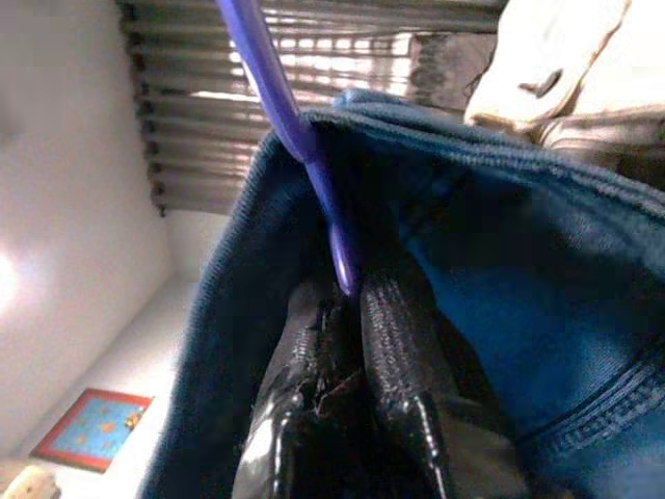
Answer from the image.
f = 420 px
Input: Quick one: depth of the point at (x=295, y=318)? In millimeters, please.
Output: Around 71 mm.
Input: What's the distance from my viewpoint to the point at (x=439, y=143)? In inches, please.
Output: Around 3 in.
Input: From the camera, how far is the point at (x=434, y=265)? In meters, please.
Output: Around 0.10 m.
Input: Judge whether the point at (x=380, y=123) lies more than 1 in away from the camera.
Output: Yep.
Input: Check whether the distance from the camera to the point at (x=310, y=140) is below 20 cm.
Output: Yep.
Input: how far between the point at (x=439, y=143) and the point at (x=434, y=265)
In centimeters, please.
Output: Around 3 cm.
